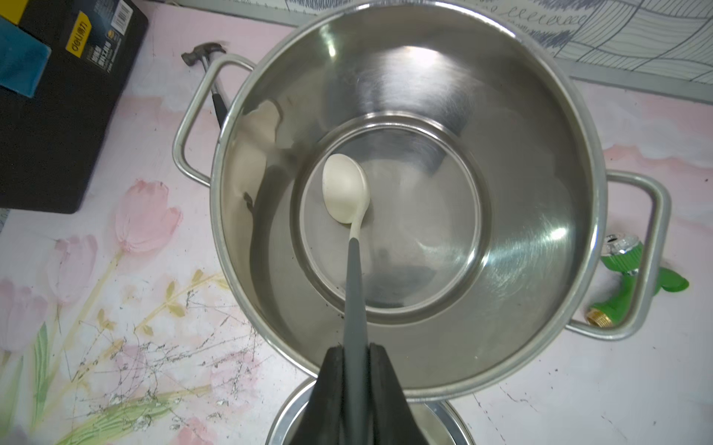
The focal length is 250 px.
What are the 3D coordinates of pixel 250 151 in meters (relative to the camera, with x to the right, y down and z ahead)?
(-0.088, -0.053, 0.215)

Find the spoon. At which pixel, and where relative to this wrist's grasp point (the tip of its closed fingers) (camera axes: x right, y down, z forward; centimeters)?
(354, 270), offset (0.0, -2.3, 4.4)

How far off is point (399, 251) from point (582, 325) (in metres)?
0.19

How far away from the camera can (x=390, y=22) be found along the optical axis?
0.666 feet

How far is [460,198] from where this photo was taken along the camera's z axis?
1.061 ft

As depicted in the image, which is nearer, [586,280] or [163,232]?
[586,280]

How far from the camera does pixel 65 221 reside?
39.3 centimetres

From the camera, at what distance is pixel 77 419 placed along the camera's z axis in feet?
1.14

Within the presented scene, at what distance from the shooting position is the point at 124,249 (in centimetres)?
37.5

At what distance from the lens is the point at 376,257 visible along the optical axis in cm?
32.7

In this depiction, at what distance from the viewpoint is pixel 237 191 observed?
0.20 meters

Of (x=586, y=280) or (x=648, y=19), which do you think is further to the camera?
(x=648, y=19)

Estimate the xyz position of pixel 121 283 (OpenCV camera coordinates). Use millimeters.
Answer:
(-343, 92, 368)

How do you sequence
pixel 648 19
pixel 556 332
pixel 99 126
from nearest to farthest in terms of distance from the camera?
1. pixel 556 332
2. pixel 648 19
3. pixel 99 126

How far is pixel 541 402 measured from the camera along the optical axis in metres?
0.29

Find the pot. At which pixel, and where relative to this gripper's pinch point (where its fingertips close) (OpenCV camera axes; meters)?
(521, 115), offset (0.139, -0.129, 0.111)

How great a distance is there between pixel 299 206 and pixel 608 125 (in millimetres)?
414

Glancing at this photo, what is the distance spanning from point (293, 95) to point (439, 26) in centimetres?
13.3

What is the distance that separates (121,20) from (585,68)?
0.68 meters
